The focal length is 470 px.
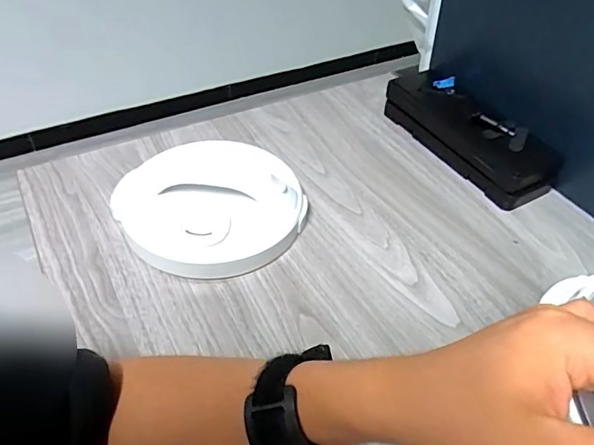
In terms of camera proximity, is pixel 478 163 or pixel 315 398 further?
pixel 478 163

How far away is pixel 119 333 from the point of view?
1.423 feet

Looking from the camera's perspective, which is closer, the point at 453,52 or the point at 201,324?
the point at 201,324

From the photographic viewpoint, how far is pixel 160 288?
0.467 m

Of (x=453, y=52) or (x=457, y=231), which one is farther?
(x=453, y=52)

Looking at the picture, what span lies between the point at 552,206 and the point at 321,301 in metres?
0.320

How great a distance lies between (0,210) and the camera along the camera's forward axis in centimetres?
147.8

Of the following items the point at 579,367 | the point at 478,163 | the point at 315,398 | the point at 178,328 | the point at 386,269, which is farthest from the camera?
the point at 478,163

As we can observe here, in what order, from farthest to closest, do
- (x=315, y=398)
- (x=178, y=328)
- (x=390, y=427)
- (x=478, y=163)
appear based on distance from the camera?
1. (x=478, y=163)
2. (x=178, y=328)
3. (x=315, y=398)
4. (x=390, y=427)

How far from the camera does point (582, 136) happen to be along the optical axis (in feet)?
2.317

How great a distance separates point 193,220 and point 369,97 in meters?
0.376

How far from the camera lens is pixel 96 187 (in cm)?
56.1

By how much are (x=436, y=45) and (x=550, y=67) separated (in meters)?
0.168

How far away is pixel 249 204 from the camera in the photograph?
0.502m

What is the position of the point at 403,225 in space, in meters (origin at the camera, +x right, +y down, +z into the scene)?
(0.123, 0.004, 0.541)

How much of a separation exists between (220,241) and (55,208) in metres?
0.215

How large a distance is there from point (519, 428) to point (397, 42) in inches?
90.45

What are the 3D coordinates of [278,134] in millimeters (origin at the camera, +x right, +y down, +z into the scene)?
(-26, -121, 646)

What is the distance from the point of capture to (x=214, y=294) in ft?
1.538

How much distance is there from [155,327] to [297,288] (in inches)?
5.56

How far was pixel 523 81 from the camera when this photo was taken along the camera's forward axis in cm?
69.4

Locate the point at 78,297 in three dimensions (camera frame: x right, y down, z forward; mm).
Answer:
(-212, 73, 455)

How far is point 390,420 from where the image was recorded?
206 mm
